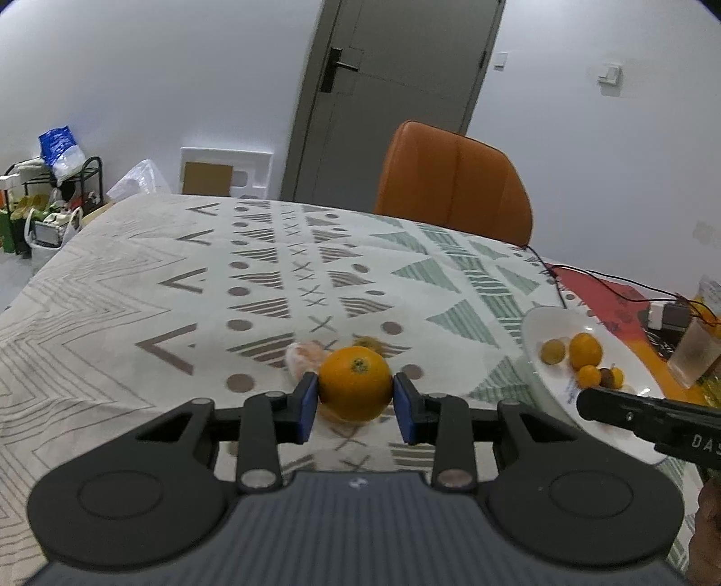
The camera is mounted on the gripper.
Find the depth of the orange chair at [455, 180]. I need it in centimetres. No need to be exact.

80 centimetres

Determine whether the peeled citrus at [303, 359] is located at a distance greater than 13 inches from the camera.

no

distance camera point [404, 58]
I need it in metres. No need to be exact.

1.32 metres

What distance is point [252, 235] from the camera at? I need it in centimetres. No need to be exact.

37 centimetres

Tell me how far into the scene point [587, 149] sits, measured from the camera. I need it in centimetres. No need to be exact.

89 centimetres

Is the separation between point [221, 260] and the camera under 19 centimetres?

no

